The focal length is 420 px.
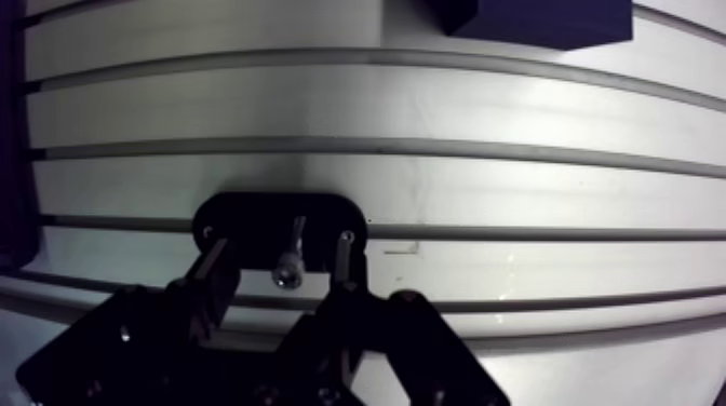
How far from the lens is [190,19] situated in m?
0.208

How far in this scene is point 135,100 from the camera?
0.222 m

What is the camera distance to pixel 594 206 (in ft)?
0.765

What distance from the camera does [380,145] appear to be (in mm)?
233

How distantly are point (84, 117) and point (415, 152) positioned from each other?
0.216 metres

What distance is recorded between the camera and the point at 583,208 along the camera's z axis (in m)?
0.234

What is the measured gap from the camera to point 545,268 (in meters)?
0.246

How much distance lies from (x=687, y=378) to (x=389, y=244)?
0.308 metres

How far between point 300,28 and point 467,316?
0.203 meters

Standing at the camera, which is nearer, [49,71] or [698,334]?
[49,71]

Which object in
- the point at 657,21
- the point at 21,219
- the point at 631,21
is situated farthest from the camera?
the point at 21,219

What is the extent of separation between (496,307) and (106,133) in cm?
28.0

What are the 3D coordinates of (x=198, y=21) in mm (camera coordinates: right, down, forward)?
(-93, -112, 209)

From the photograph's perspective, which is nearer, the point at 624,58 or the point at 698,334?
the point at 624,58

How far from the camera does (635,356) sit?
257mm

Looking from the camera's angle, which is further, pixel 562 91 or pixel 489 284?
pixel 489 284

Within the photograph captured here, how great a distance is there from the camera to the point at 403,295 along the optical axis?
0.127 meters

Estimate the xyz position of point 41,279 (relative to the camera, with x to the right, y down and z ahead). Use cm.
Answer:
(-26.1, 5.3, 26.4)

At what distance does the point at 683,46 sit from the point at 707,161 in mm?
84

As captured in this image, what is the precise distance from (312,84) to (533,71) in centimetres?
12.8

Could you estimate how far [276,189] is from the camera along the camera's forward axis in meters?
0.237

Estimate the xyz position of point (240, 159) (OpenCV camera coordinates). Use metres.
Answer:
(-0.069, -0.032, 0.232)

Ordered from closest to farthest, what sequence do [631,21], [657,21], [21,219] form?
[631,21] < [657,21] < [21,219]
